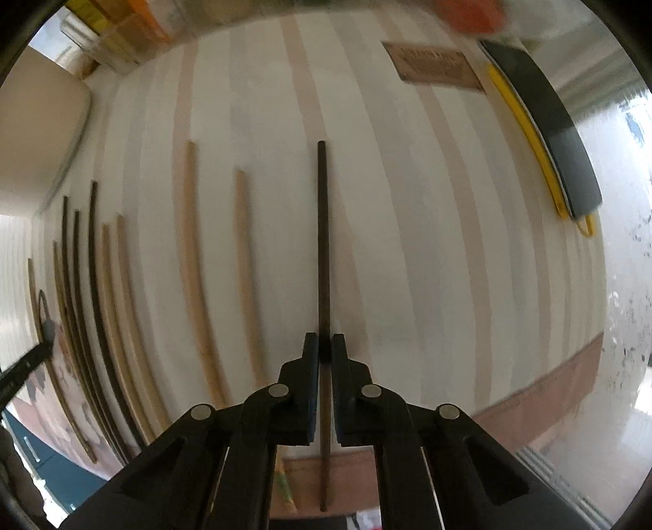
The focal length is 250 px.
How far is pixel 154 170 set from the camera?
102mm

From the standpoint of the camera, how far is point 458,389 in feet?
0.370

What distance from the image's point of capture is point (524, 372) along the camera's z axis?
11.4 centimetres

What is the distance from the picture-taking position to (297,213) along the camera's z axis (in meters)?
0.107

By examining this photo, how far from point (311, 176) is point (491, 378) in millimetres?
146

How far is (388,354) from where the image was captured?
0.362 feet

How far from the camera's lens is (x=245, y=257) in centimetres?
10.8

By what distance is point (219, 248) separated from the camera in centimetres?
10.7

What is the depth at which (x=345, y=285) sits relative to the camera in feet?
0.358

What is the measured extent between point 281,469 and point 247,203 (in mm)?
147

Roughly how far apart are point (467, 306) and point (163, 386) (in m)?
0.169

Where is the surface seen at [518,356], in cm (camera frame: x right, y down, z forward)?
(11.6, 4.9, 11.3)

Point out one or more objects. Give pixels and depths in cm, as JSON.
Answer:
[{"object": "dark brown chopstick", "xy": [323, 245], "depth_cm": 10.8}]

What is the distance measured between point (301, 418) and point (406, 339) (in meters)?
0.067

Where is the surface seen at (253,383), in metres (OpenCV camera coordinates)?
(-0.036, 0.053, 0.111)
